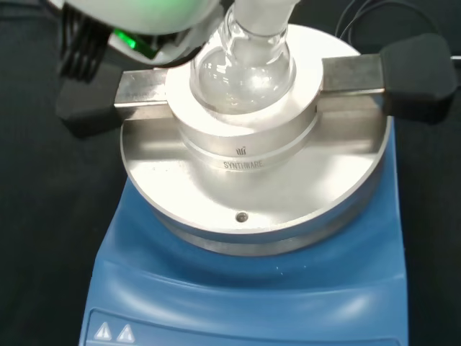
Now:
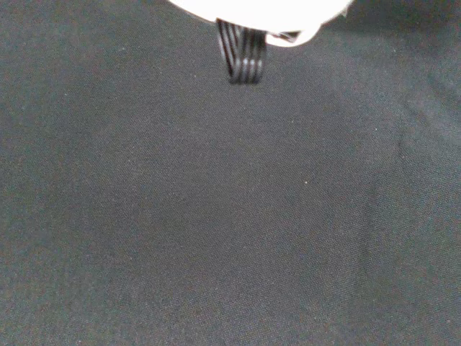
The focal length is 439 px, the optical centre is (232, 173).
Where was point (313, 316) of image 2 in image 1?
out of view
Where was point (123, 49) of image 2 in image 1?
out of view
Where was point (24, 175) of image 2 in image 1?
out of view
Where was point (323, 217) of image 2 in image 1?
out of view
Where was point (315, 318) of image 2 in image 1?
out of view
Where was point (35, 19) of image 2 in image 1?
out of view
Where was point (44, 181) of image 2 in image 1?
out of view
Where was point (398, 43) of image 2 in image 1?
out of view
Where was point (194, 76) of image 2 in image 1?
out of view
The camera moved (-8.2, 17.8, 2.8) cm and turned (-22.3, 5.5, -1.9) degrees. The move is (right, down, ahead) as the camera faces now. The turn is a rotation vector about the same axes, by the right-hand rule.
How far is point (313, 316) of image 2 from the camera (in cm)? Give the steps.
Match in image 1: out of view, so can't triangulate
Depth by eye ≈ 20.1 cm
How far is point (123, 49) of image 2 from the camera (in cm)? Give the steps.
Match in image 1: out of view, so can't triangulate
Depth by eye ≈ 23.0 cm
